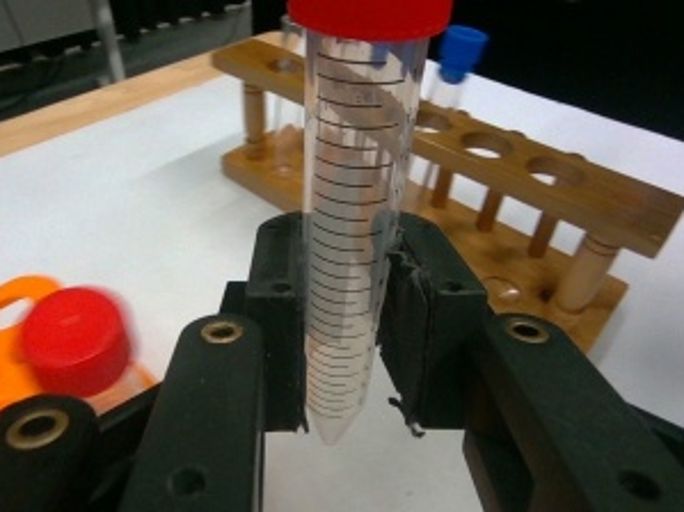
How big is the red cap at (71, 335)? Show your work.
Actual span: about 2.1 cm
Edges: (59, 290), (88, 394)
Span in the image = sqrt((88 - 59)^2 + (394 - 290)^2) = 108 px
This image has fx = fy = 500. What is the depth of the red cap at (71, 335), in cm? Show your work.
Depth = focal length * actual span / span in the image = 500 * 2.1 / 108 = 9.7 cm
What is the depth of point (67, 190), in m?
0.328
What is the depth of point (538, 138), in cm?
38.3
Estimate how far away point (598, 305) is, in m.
0.240
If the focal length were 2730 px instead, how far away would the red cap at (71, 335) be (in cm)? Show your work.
Depth = focal length * actual span / span in the image = 2730 * 2.1 / 108 = 53.1 cm
